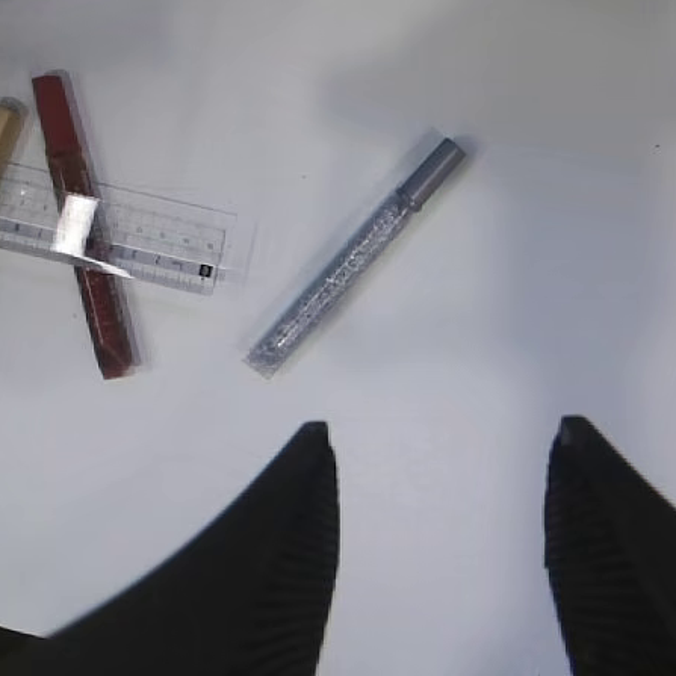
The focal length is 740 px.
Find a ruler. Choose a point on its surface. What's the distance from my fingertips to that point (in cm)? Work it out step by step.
Where the fingertips would meet: at (439, 439), depth: about 12.1 cm
Ruler: at (159, 241), depth: about 32.4 cm
Ahead = object depth - fingertip depth = 32.4 - 12.1 = 20.3 cm
Right of the fingertips: about -12.4 cm
Down from the fingertips: about -4.4 cm
Straight-line distance = sqrt(ahead^2 + right^2 + down^2) = sqrt(20.3^2 + (-12.4)^2 + (-4.4)^2) = 24.2 cm
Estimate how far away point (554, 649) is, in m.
0.333
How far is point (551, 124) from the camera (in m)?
0.318
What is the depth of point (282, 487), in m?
0.094
